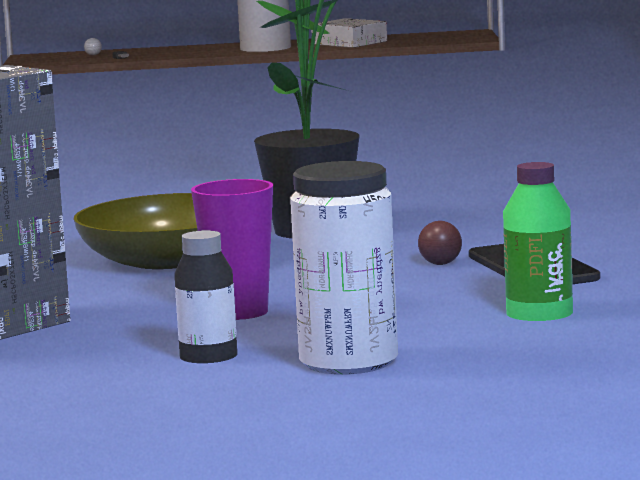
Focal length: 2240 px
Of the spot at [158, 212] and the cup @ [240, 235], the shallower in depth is the cup @ [240, 235].
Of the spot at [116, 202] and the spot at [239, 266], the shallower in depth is the spot at [239, 266].
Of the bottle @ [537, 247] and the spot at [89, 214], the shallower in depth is the bottle @ [537, 247].
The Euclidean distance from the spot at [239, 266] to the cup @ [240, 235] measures 0.03 m.
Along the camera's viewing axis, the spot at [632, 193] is 2.29 m out.
